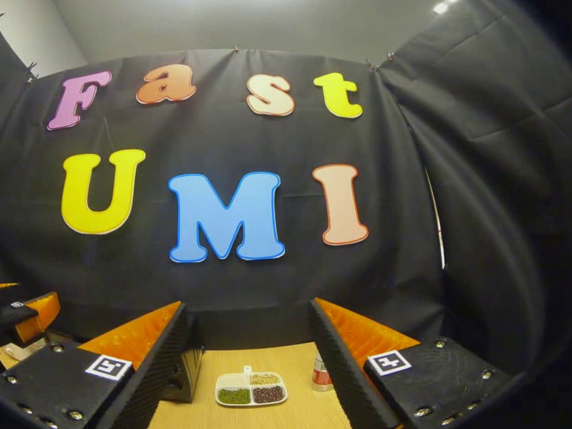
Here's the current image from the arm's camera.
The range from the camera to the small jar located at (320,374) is 419 millimetres.
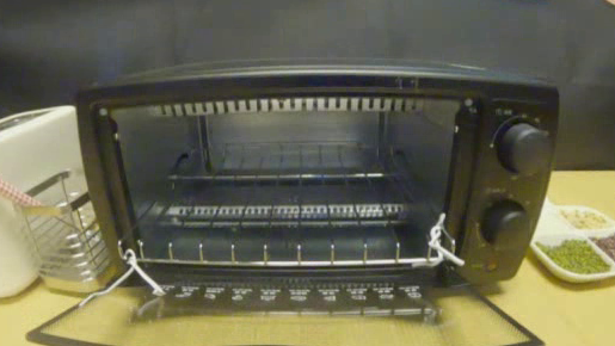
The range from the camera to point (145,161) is 324 millimetres.
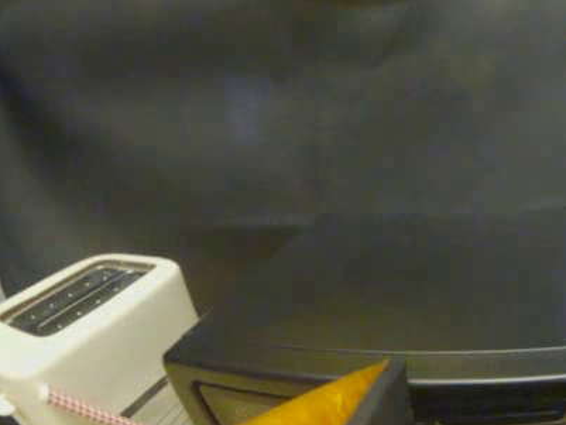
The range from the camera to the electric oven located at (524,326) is 168 millimetres.
